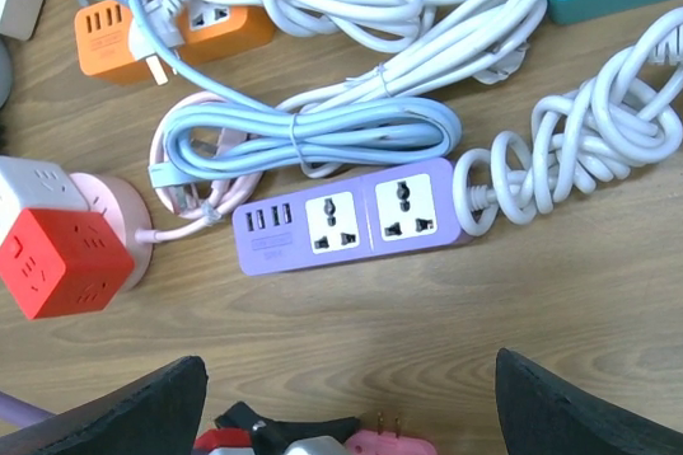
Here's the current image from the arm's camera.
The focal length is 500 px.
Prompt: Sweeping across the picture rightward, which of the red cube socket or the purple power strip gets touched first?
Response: The red cube socket

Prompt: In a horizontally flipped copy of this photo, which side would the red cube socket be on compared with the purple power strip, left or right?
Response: Right

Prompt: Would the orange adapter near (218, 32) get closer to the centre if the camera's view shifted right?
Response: No

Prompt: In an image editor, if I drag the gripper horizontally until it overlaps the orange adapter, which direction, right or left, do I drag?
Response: Left

